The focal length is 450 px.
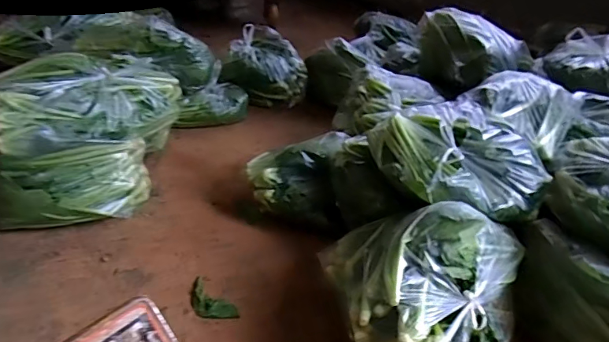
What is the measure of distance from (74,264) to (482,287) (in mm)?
902

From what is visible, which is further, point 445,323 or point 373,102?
point 373,102

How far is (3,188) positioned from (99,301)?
0.39 m

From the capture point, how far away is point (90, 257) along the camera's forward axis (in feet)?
3.52

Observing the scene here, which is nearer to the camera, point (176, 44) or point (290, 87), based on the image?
point (176, 44)

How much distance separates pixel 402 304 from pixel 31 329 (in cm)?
75.4

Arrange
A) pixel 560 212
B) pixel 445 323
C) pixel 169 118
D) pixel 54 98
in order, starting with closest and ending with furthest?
pixel 445 323 < pixel 560 212 < pixel 54 98 < pixel 169 118

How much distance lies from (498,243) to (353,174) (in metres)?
0.37

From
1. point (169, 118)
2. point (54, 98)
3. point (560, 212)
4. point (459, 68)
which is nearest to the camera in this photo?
point (560, 212)

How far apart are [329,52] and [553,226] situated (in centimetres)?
116.7

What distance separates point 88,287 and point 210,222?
317mm

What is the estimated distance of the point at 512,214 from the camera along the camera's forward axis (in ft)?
3.13

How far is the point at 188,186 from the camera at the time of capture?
4.399ft

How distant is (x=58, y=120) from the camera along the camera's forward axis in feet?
3.65

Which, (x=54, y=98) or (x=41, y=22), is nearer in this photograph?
(x=54, y=98)

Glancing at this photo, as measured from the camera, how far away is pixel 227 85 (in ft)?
5.91

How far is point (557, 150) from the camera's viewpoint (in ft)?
3.75

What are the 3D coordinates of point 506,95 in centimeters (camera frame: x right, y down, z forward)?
(53.6, -20.0, 118.6)

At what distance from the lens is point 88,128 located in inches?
45.04

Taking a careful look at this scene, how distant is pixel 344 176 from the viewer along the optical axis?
111.8 cm

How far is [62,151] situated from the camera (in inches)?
43.33

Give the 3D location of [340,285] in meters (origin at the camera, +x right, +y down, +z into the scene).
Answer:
(0.077, 0.243, 0.953)

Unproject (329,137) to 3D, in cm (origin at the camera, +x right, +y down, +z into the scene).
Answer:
(6.7, -8.9, 119.8)
